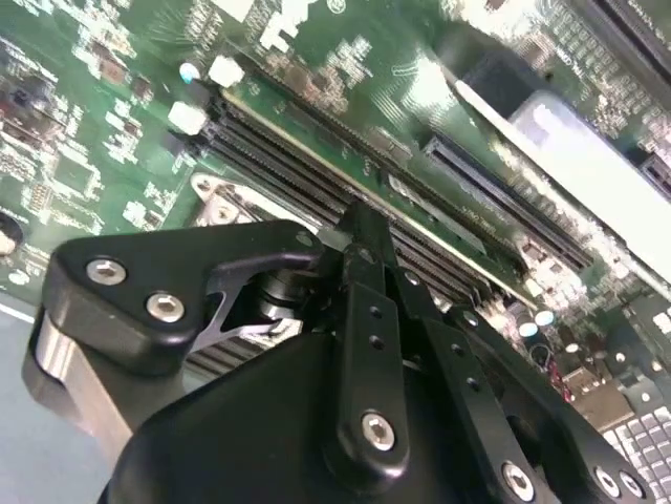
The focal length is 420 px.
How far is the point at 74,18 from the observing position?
0.136 m

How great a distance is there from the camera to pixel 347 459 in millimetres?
60

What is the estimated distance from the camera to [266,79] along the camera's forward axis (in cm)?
13.9

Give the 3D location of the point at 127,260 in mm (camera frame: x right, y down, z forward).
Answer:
(-39, 2, 78)

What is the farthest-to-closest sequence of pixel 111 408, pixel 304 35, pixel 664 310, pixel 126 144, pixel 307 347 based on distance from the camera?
1. pixel 664 310
2. pixel 126 144
3. pixel 304 35
4. pixel 307 347
5. pixel 111 408

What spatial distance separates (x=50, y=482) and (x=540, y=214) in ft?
0.769

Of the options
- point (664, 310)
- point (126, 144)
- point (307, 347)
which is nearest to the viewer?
point (307, 347)

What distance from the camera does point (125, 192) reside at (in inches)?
6.83

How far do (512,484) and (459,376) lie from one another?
0.078 feet

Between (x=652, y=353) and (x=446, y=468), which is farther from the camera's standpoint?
(x=652, y=353)

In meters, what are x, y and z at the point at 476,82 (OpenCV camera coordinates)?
(0.027, -0.032, 0.079)

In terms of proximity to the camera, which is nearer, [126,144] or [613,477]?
[613,477]

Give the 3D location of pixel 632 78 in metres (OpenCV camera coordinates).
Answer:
(0.101, -0.057, 0.138)

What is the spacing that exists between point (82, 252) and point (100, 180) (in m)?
0.113

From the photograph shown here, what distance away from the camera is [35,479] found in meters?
0.174

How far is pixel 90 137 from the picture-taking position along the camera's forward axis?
6.29 inches

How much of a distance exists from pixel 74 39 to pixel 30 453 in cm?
16.9

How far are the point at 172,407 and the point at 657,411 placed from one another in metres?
0.212

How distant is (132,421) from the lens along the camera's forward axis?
0.064m

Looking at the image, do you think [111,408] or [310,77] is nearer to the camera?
[111,408]

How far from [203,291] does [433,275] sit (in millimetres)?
129

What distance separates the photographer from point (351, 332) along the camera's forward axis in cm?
8.4

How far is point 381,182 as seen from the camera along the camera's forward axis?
0.461ft
